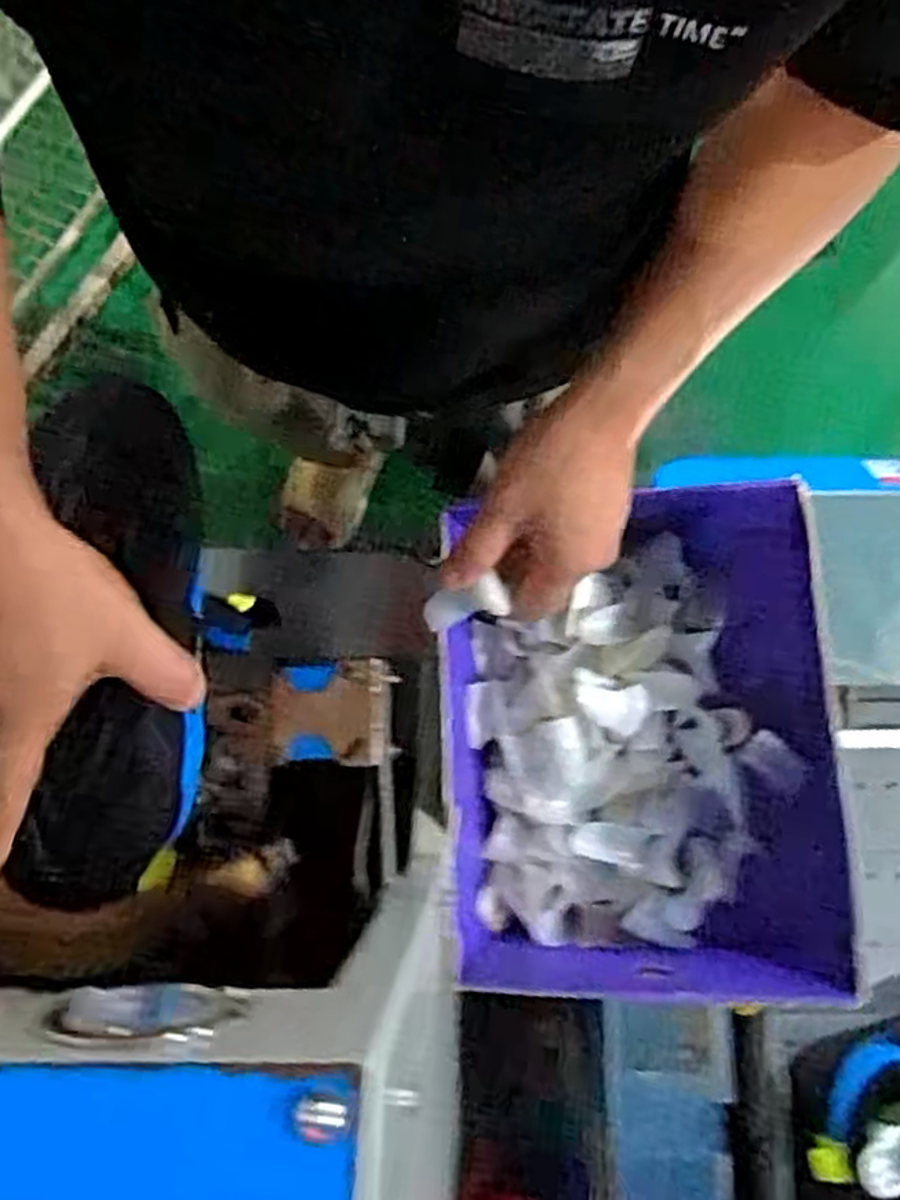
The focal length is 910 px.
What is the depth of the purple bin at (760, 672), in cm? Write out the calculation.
Opposite edges: (648, 490), (648, 999)
True size ≈ 36.6 cm
Size in the image = 999 - 490 = 509 px
Depth = focal length * true size / size in the image = 910 * 36.6 / 509 = 65.4 cm
